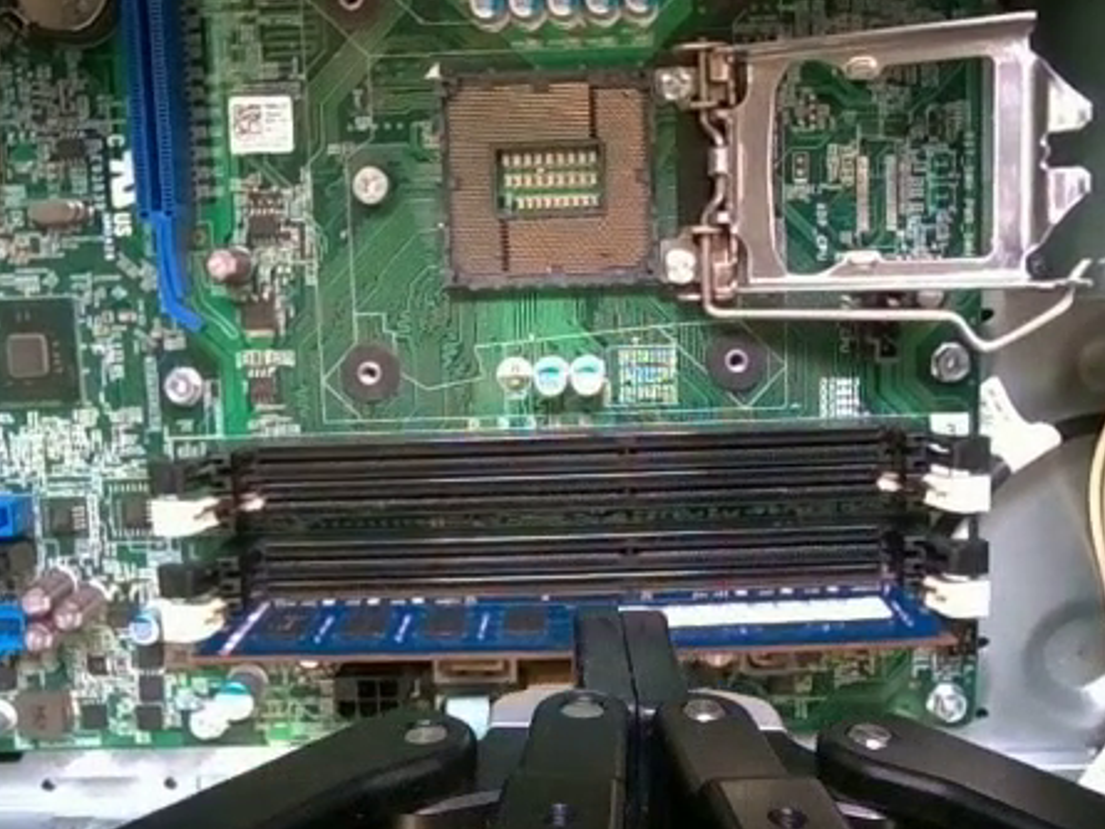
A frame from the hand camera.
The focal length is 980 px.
For the open processor socket at (550, 179), the width is 4.0 cm.
A string stretched from the ram at (401, 624) to the open processor socket at (550, 179) would measure 9.2 cm.
